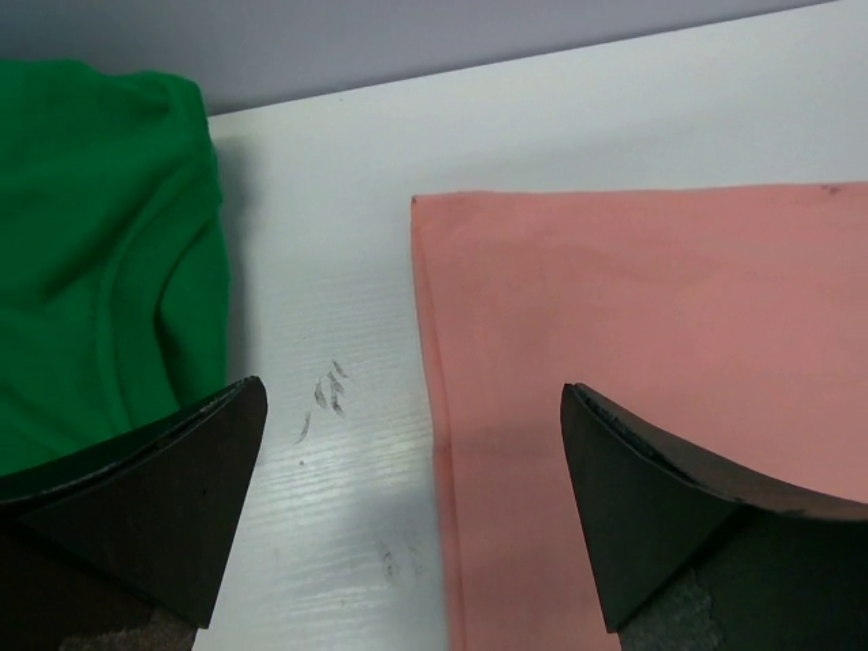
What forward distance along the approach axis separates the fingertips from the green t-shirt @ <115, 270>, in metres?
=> That'd be 0.079 metres.
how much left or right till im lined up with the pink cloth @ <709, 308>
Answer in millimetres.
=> That's 149 millimetres right.
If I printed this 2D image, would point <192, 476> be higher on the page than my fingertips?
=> No.
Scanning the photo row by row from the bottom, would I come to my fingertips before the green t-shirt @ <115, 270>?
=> Yes.
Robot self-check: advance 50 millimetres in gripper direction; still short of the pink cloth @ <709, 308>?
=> yes
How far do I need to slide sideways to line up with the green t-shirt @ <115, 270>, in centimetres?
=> Approximately 13.0 centimetres left.
